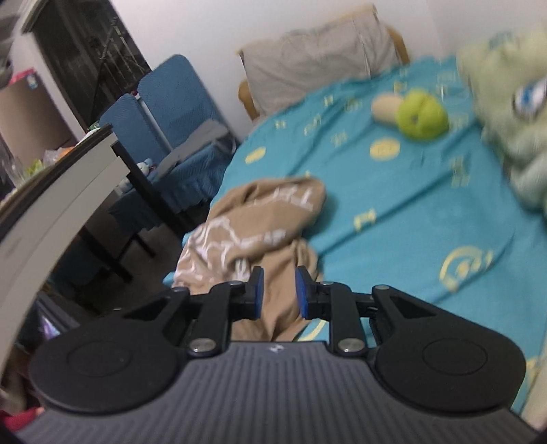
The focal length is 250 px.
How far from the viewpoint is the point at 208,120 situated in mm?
1262

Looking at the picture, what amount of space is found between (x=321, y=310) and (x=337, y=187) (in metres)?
0.352

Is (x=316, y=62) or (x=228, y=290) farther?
(x=316, y=62)

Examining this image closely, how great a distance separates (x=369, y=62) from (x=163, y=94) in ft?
3.486

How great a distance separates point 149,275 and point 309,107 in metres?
1.262

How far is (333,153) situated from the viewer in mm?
511

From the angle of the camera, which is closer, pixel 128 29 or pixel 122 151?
pixel 122 151

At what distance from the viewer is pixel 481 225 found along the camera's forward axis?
9.61 inches

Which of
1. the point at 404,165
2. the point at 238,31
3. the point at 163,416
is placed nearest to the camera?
the point at 163,416

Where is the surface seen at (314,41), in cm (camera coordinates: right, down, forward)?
(14.9, -71.3, 86.4)

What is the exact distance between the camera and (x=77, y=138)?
1553 millimetres

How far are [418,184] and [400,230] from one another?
9.7 centimetres

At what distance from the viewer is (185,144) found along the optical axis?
3.946ft

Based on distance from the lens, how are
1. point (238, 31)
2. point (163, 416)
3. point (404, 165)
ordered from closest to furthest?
point (163, 416) < point (404, 165) < point (238, 31)

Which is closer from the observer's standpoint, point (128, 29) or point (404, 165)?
point (404, 165)

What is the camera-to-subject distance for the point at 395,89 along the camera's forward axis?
667 millimetres

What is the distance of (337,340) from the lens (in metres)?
0.060

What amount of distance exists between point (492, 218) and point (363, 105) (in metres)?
0.512

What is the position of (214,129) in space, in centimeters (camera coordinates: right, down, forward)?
(-30.8, -41.2, 115.9)

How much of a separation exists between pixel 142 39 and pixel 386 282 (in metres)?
1.609

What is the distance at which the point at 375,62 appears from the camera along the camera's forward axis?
0.829 meters

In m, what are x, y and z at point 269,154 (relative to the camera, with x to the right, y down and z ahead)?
(-0.024, -0.162, 0.668)

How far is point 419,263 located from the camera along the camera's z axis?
0.250m
